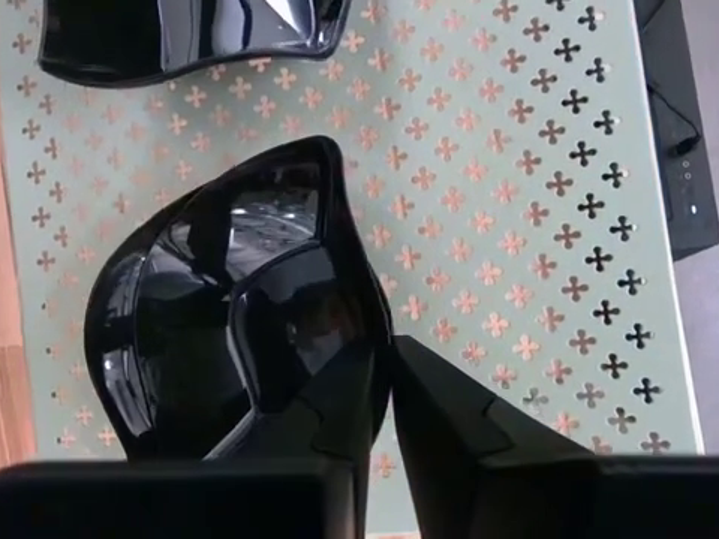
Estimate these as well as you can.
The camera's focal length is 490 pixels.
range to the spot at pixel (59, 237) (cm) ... 16.8
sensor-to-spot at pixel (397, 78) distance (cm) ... 15.5
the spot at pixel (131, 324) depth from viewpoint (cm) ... 11.7
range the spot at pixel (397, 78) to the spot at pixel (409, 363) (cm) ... 10.2
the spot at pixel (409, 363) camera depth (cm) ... 8.9
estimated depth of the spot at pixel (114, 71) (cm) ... 13.2
